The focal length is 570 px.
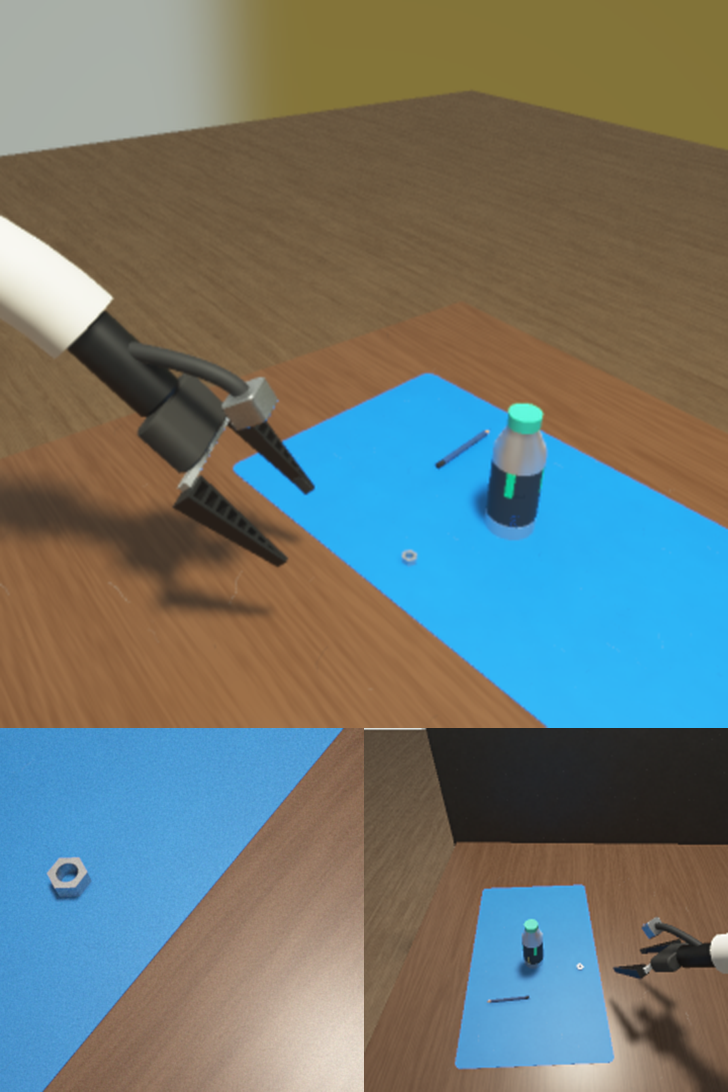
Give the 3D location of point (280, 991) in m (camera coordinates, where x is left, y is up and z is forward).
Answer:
(-0.033, -0.027, 0.189)

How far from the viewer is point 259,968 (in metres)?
0.194

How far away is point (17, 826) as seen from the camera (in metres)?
0.235

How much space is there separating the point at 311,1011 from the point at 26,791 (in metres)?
0.146

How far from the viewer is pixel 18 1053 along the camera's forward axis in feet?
0.623

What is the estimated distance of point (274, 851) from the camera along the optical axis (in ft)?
0.710

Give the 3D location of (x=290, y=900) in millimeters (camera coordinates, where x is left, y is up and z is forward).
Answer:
(-39, 3, 205)

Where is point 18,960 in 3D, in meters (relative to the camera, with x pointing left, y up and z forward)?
(0.057, -0.017, 0.206)

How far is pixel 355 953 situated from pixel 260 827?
0.062 meters

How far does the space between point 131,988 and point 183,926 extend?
0.093 ft

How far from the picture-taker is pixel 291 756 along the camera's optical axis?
0.237m

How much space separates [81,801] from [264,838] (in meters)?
0.076

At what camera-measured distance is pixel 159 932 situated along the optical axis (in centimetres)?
20.5

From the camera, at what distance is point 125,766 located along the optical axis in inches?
9.60

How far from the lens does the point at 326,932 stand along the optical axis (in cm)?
19.8

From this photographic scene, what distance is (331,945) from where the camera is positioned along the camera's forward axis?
195 mm
